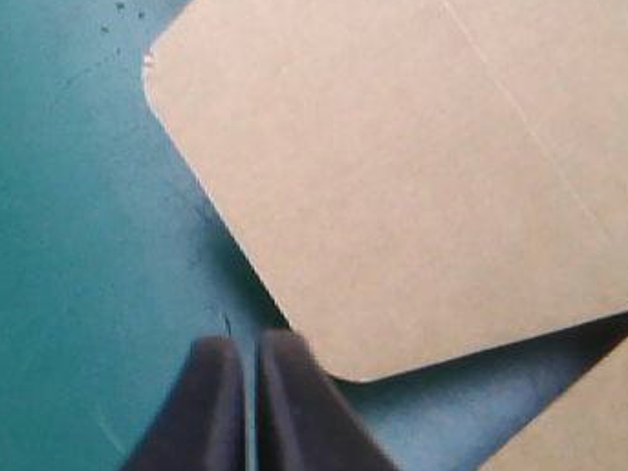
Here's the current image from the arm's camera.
distance from camera to the spot at pixel (471, 46)? A rough figure will do. Use a full sentence.
The range from the camera to the spot at pixel (471, 46) is 26 cm.
If I drew a straight line from the spot at pixel (431, 26) to the spot at pixel (396, 193), how long would it be? A rough figure will do. Use a full sentence.
The estimated distance from the spot at pixel (396, 193) to the spot at pixel (431, 26) is 5 cm.
How far does the spot at pixel (205, 235) lie from the point of view of this shot? A rough figure will do. Use a full sentence.
From where the picture was taken, the spot at pixel (205, 235) is about 34 cm away.
Estimate how far from the lens the spot at pixel (396, 193) is. A rough figure will do. Use a full sentence.
Seen from the camera, the spot at pixel (396, 193) lies at a depth of 27 cm.
please estimate depth for the spot at pixel (220, 394)
A rough figure will do. Tell me briefly.
The spot at pixel (220, 394) sits 10 cm from the camera.
Where along the depth axis is the spot at pixel (68, 222), counting from the camera? A rough figure will do. Use a full sentence.
From the lens, the spot at pixel (68, 222) is about 35 cm away.
Give me the range from the camera to the spot at pixel (346, 466). A rough figure will do. Use a full sentence.
The camera sees the spot at pixel (346, 466) at a depth of 9 cm.
What is the depth value of the spot at pixel (431, 26)? A rough figure will do. Use a full sentence.
In camera coordinates, the spot at pixel (431, 26) has a depth of 26 cm.
